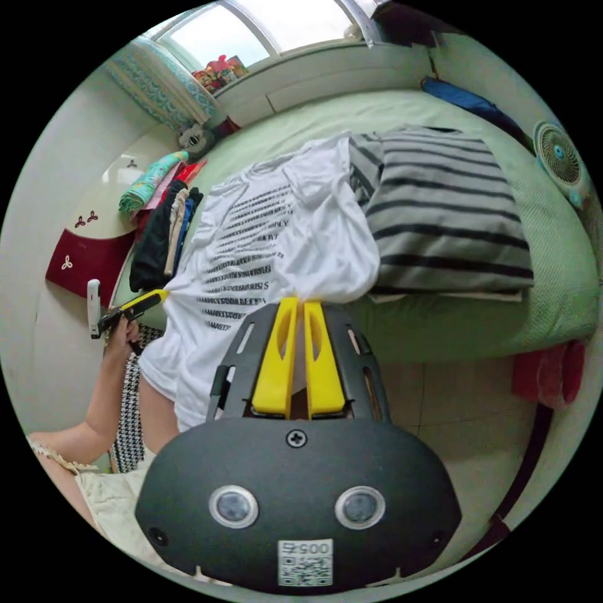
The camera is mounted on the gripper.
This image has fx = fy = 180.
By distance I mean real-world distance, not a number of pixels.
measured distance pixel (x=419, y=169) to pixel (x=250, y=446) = 28.9 cm
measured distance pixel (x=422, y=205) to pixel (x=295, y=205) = 22.6 cm
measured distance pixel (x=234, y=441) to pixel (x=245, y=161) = 78.4 cm
